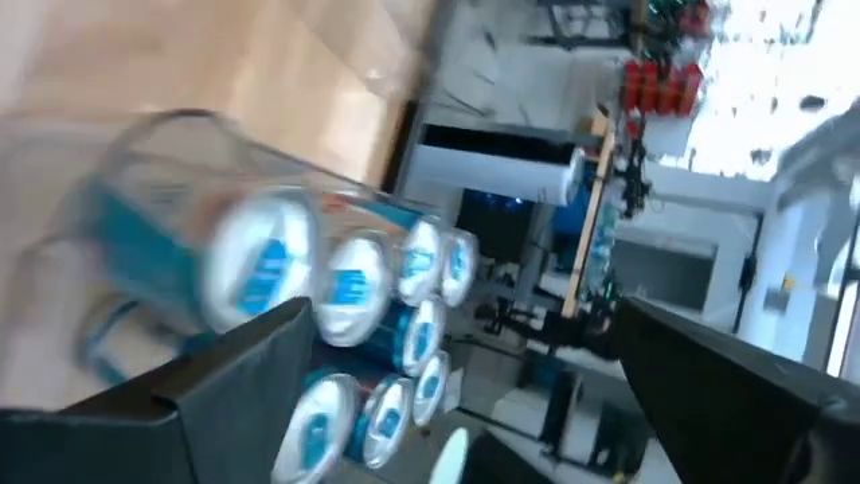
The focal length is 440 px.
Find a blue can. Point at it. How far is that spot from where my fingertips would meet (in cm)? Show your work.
Where the fingertips would meet: pixel (469, 314), depth ~ 10.9 cm
Blue can: pixel (401, 344), depth ~ 25.2 cm
Forward = object depth - fingertip depth = 25.2 - 10.9 = 14.3 cm
Right of the fingertips ~ -2.6 cm
Down from the fingertips ~ 4.2 cm
Distance = sqrt(forward**2 + right**2 + down**2) = sqrt(14.3**2 + (-2.6)**2 + 4.2**2) = 15.1 cm
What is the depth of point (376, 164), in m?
0.434
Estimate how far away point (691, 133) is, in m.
3.880
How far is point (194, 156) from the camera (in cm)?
15.0
